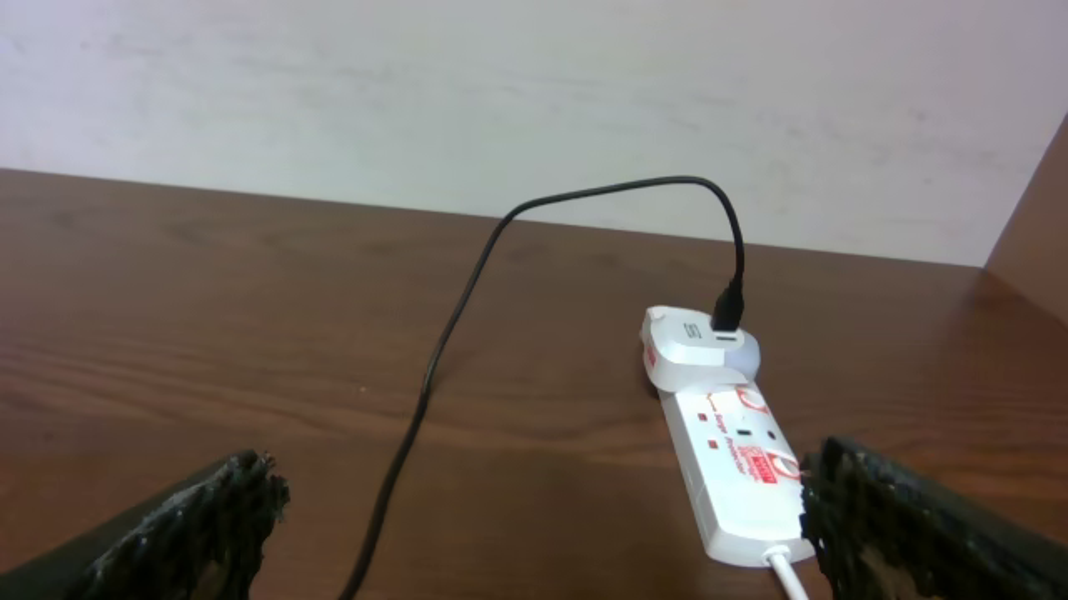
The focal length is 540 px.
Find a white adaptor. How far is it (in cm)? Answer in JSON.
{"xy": [703, 360], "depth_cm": 32.9}
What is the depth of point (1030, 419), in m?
0.391
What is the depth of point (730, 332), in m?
0.348
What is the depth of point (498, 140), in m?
0.586
